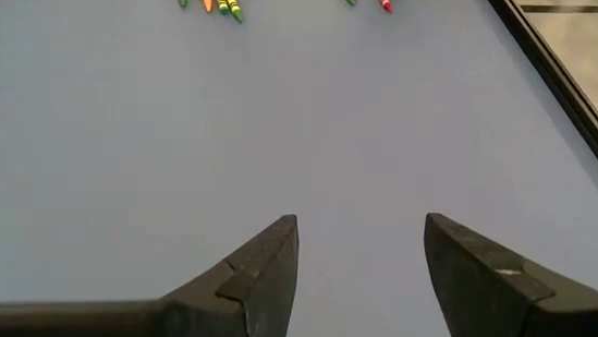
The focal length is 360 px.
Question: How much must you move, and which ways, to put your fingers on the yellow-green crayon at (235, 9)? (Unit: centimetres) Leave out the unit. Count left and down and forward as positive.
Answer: 10.6, -8.8, 30.8

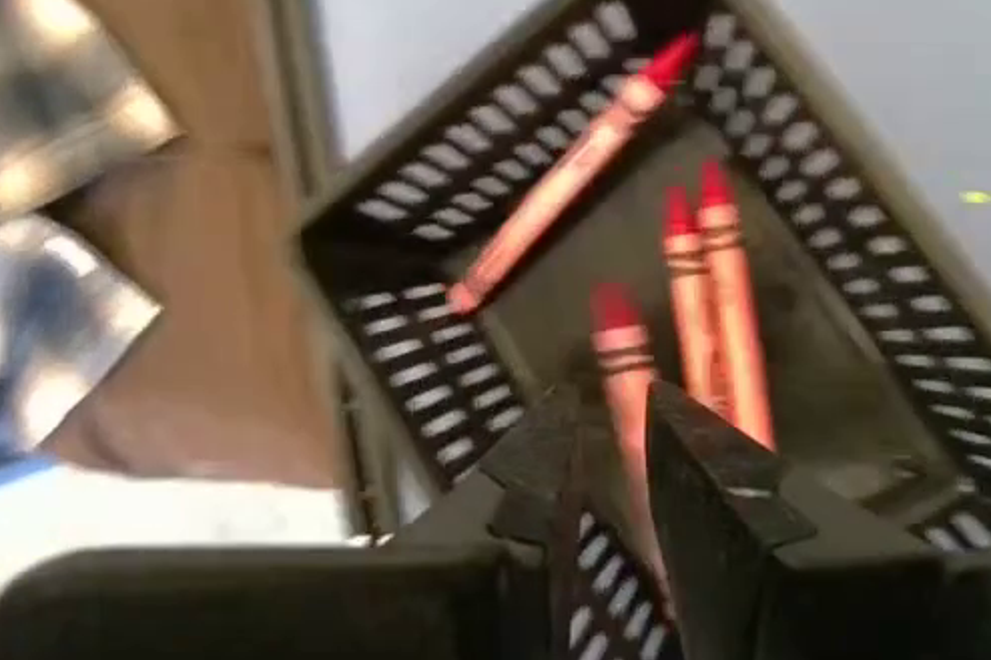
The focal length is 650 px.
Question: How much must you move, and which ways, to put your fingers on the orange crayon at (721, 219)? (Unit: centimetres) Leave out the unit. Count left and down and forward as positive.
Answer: -3.0, -1.9, 5.9

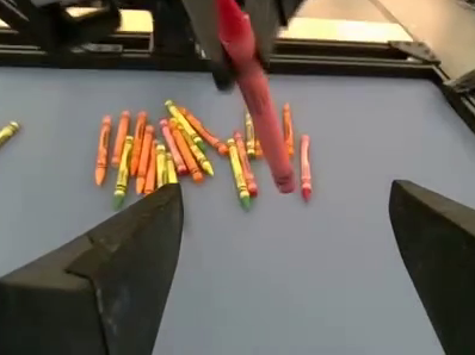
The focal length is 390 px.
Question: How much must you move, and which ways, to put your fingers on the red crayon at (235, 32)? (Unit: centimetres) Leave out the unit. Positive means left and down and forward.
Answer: 1.4, -4.5, 1.1

